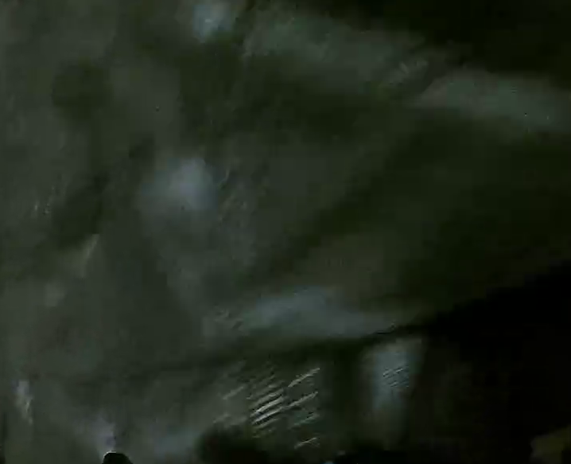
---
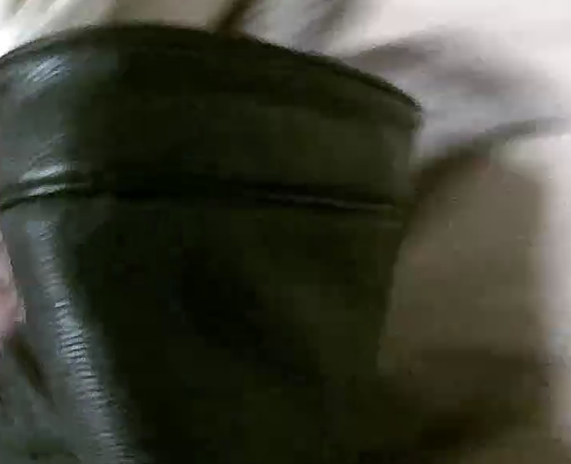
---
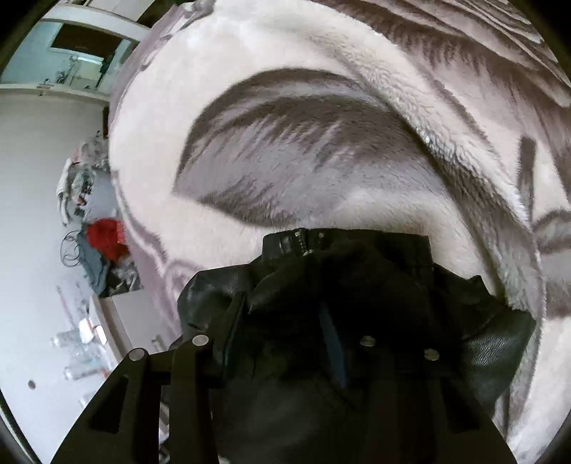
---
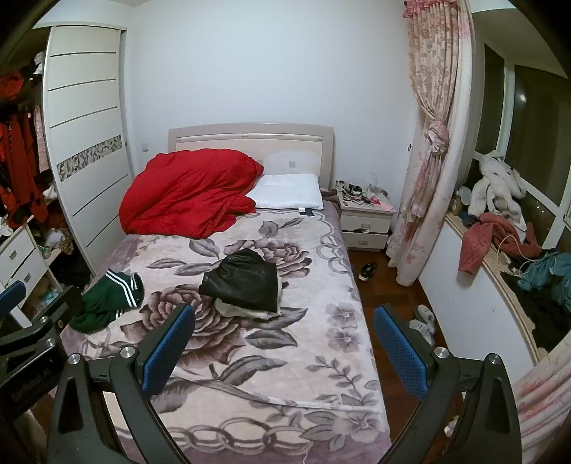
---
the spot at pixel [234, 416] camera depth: 505 mm
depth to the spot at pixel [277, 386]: 608 mm
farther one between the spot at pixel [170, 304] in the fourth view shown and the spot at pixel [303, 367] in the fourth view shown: The spot at pixel [170, 304] in the fourth view shown
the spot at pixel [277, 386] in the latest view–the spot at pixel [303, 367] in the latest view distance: 111 mm
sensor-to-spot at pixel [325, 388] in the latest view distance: 608 mm
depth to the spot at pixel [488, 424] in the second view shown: 145 mm
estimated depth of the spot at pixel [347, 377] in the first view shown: 129 mm
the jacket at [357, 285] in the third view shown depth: 90 mm
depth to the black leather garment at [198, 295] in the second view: 66 mm
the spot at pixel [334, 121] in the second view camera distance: 77 mm
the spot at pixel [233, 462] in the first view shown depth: 141 mm
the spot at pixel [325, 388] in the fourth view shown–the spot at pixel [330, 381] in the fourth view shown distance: 31 mm
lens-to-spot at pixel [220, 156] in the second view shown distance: 66 mm
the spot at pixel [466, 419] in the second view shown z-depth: 150 mm
